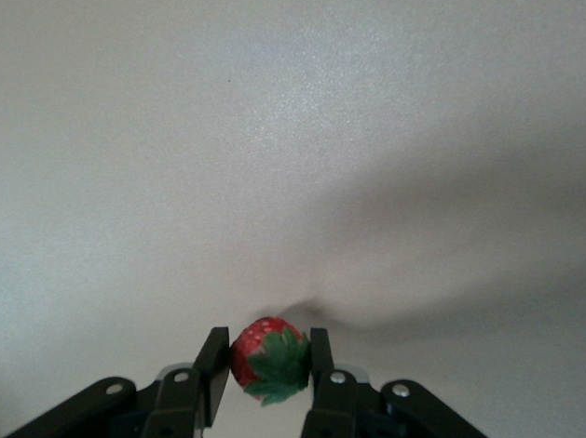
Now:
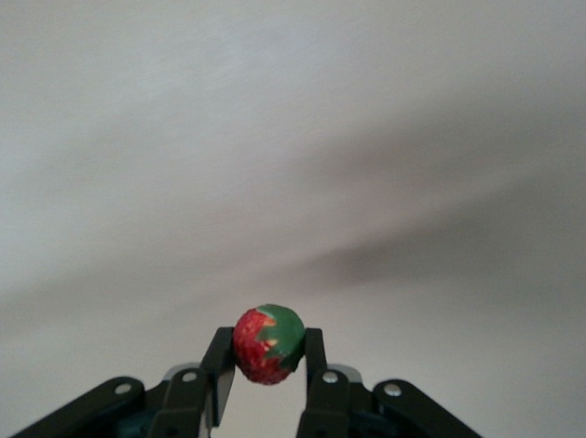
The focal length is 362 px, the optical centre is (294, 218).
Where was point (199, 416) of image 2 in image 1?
on the gripper
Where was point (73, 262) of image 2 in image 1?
[150, 175]
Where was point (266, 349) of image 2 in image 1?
moved
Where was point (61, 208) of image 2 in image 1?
[133, 85]
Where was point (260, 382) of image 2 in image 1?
moved
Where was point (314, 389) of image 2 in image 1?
on the gripper
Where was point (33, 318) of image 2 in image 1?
[100, 276]
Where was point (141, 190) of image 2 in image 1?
[251, 19]
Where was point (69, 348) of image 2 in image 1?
[148, 322]
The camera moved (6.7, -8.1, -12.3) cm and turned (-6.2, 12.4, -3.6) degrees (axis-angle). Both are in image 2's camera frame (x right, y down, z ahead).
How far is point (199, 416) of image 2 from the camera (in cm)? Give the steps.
In image 1: it moves with the camera, so can't triangulate
Depth ≈ 9.0 cm
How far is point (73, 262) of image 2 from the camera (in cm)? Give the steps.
In image 1: (150, 175)
Lens distortion: small
With the camera's turn undone = (150, 175) rotated by (6.2, -12.4, 3.6) degrees = (49, 114)
Shift in y = 114 - 262 = -148 px
Pixels from centre = 114 - 218 = -104 px
Depth = (focal length · move down - pixels from centre · move ahead) / shift = (362 · (-8.1) - (-104) · (-12.3)) / (-148) = (-2932.2 - 1279.2) / (-148) = -4211.4 / (-148) = 28.5 cm
